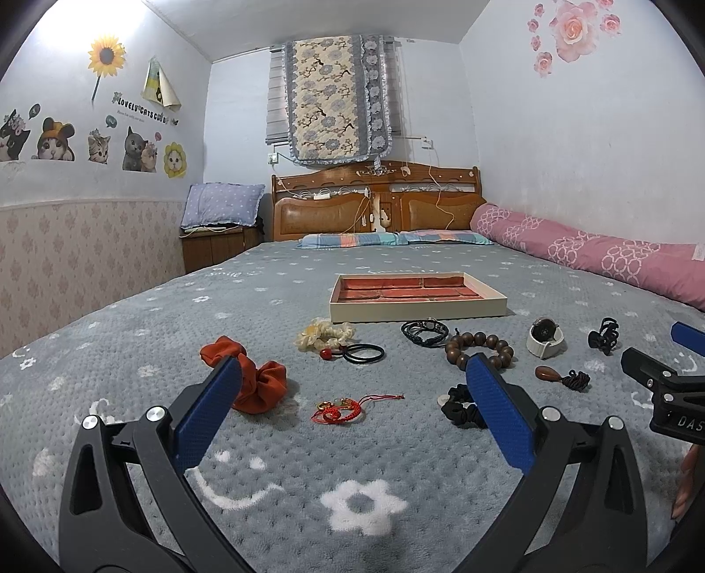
<question>distance from camera to the point at [484, 137]? Tell me briefly.</question>
<answer>Close to 1.89 metres.</answer>
<question>Quick one: the bed at [132, 335] or the point at [277, 266], which is farther out from the camera? Answer in a sentence.</question>
<answer>It's the point at [277, 266].</answer>
<question>quick check: the point at [440, 114] or the point at [261, 335] closer to cam? Answer in a sentence.</question>
<answer>The point at [261, 335] sits closer.</answer>
<question>Say the depth of the point at [301, 179]. Tell me briefly.</question>
<answer>Around 2.15 metres.</answer>
<question>Tell me how far into the scene the point at [425, 483] sits, measured from the camera. Tell me briefly.</question>
<answer>0.14 metres.</answer>
